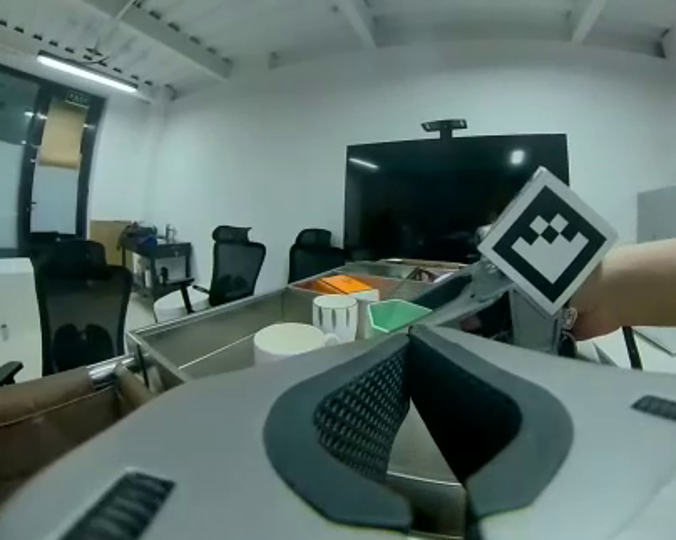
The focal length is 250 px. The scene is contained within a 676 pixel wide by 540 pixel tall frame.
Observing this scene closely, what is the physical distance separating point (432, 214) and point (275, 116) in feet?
6.100

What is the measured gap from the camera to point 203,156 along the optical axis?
2671 mm

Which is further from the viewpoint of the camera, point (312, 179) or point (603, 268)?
point (312, 179)

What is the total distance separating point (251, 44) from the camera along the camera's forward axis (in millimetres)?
1920

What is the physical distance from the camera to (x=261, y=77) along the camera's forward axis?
2179 mm

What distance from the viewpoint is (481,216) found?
1.062m

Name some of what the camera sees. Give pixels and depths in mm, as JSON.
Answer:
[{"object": "cup", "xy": [338, 318], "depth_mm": 415}]

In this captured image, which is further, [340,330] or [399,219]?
[399,219]

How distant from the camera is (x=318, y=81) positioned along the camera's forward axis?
1883mm

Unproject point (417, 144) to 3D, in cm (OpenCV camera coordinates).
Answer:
(40.1, -65.7, 116.9)

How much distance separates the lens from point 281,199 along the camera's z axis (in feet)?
7.247

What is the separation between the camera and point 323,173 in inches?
77.96

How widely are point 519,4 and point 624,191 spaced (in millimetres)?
1598

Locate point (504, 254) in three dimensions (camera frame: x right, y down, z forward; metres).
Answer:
(0.094, -0.005, 0.125)

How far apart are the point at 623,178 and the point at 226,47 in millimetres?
3757

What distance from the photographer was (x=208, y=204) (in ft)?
8.822

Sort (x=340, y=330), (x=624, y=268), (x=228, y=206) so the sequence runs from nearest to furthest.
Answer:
1. (x=624, y=268)
2. (x=340, y=330)
3. (x=228, y=206)

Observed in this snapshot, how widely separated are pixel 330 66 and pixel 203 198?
6.387ft
